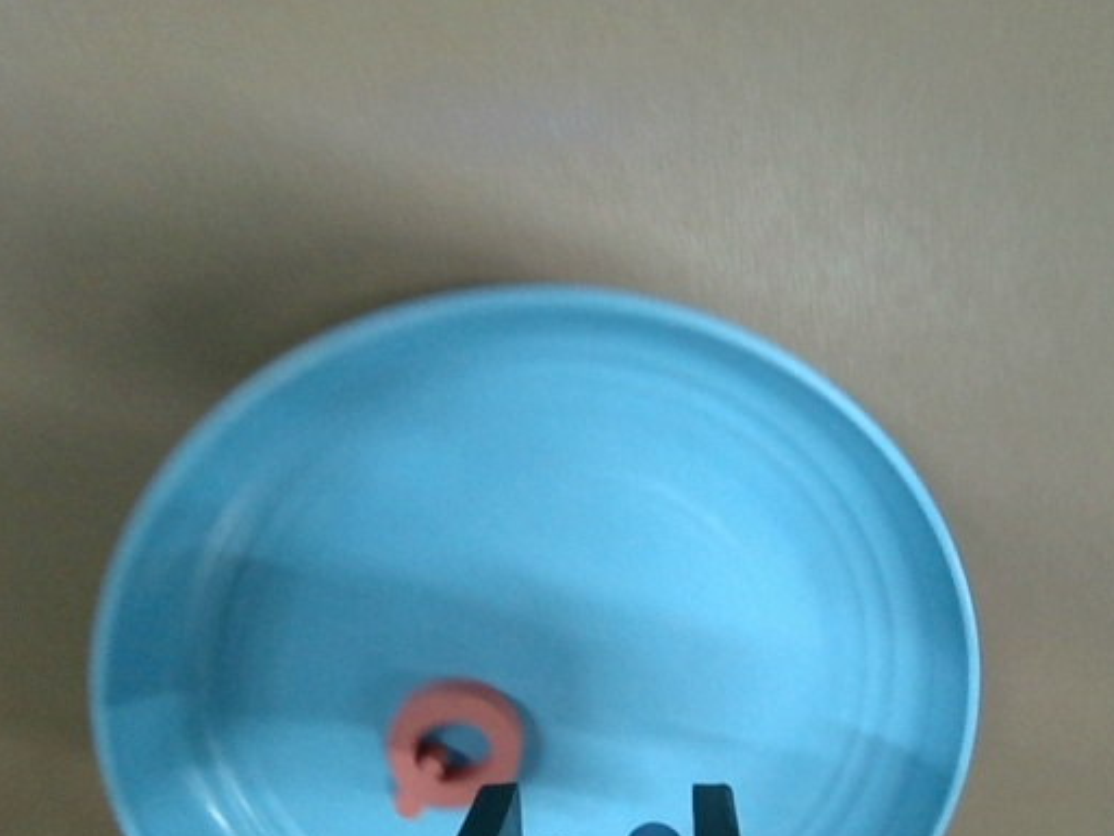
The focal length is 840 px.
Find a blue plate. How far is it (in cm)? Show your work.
Location: (585, 500)
Endpoints: (98, 618), (966, 593)
Size in pixels = sqrt((966 - 98)^2 + (618 - 593)^2) = 868 px
Physical size ≈ 18.5 cm
Distance = focal length * physical size / size in pixels = 840 * 18.5 / 868 = 17.9 cm
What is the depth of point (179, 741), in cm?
19.2
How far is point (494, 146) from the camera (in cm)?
17.7
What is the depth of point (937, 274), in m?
0.19
